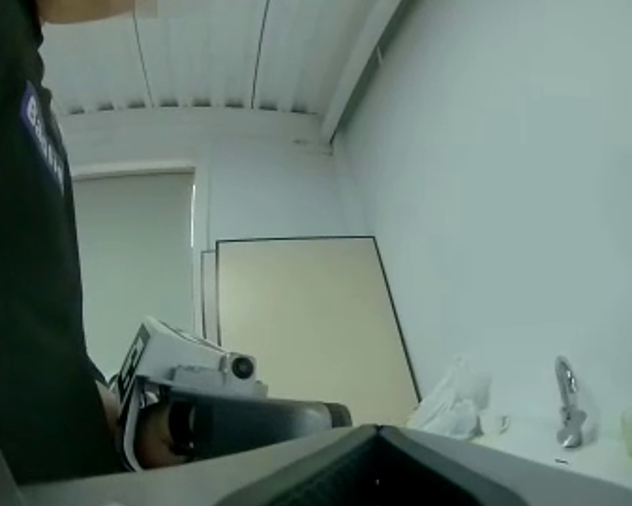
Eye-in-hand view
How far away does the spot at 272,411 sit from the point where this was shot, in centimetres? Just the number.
11.6

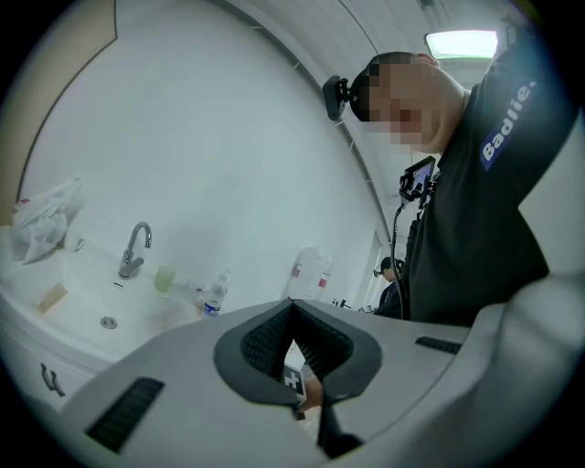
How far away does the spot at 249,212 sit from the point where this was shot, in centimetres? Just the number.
79.8

